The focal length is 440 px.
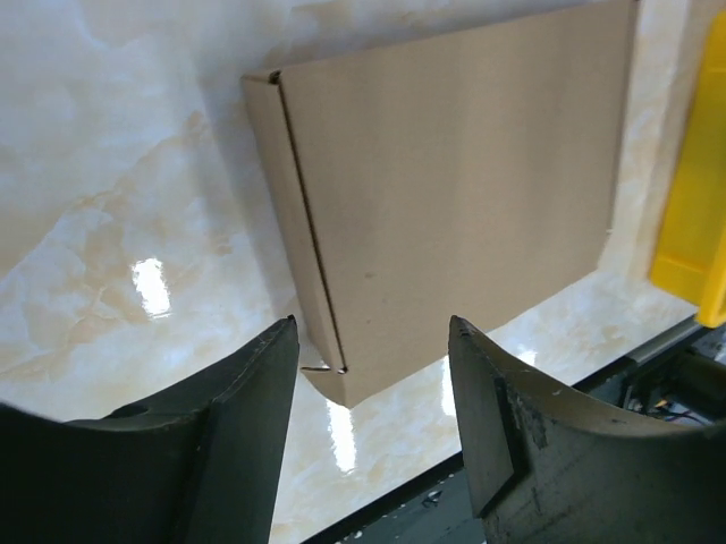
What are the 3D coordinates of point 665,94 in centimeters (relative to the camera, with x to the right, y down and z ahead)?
(21.3, -12.8, 31.5)

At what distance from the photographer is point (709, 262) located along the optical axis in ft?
1.137

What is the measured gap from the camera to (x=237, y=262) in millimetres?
196

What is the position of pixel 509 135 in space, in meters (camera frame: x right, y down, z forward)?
(0.066, -0.064, 0.205)

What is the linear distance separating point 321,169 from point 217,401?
0.104 metres

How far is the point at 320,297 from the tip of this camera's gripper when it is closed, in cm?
4.4

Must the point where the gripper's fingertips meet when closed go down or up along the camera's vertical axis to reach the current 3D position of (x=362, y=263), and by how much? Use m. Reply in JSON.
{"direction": "up", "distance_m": 0.023}

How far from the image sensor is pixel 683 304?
0.474m

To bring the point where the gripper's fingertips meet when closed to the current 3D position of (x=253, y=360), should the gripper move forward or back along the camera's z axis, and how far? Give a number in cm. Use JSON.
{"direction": "back", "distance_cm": 4.5}

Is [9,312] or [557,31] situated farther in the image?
[557,31]

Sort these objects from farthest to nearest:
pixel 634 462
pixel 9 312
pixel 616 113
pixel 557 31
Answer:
pixel 616 113 > pixel 557 31 > pixel 9 312 > pixel 634 462

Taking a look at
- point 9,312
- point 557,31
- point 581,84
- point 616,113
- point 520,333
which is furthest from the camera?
point 520,333

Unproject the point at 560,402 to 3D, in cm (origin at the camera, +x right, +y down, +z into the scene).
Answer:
(3.4, 2.3, 7.8)

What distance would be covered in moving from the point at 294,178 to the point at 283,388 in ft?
0.249

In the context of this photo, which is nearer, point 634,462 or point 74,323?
point 634,462

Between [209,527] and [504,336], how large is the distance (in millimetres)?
278

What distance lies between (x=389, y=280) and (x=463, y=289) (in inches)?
1.94

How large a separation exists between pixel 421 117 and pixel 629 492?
15.4 cm

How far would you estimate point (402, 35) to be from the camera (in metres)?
0.196

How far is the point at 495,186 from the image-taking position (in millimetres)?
214

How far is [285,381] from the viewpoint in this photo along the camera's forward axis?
0.423 ft

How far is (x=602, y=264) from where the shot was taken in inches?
14.03

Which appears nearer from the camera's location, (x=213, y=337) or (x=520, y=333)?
(x=213, y=337)

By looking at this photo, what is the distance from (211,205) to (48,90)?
0.064 meters

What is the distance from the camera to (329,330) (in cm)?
19.6

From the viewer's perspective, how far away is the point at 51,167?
149 mm

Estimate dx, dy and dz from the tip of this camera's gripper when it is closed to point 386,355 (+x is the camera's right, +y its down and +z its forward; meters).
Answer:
(0.008, 0.022, 0.070)
